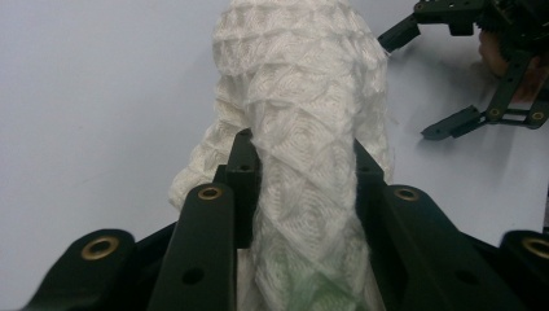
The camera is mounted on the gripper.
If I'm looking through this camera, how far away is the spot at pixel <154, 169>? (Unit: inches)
8.1 in
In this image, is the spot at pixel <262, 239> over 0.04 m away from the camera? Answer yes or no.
Yes
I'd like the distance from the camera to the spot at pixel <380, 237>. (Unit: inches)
2.9 in
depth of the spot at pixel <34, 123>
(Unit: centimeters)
21.2 cm
